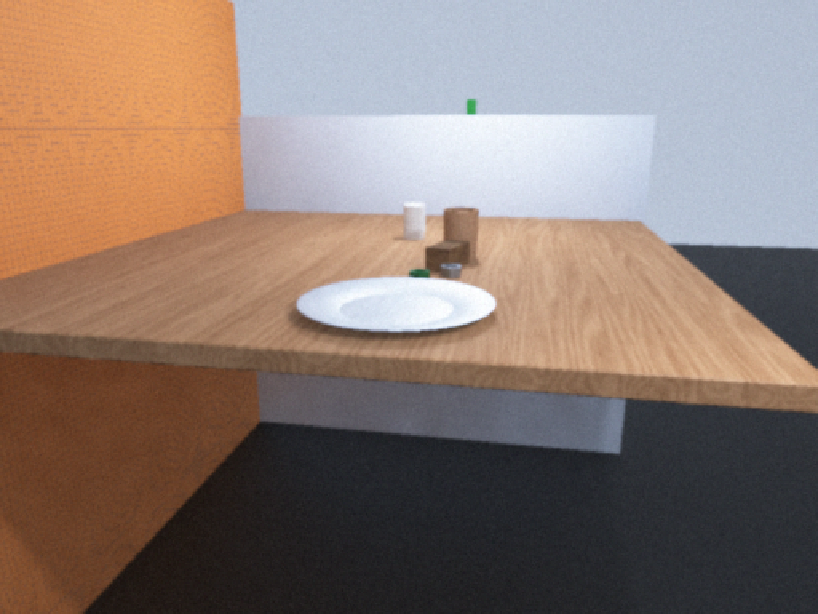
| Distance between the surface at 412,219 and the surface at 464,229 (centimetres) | 24.1 |
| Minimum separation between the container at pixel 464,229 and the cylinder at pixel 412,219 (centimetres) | 17.4 |
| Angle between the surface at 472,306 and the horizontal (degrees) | 9 |
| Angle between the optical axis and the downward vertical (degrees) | 74 |
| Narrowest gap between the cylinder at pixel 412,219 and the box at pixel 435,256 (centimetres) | 22.6 |
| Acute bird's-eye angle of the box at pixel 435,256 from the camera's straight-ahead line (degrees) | 28 |
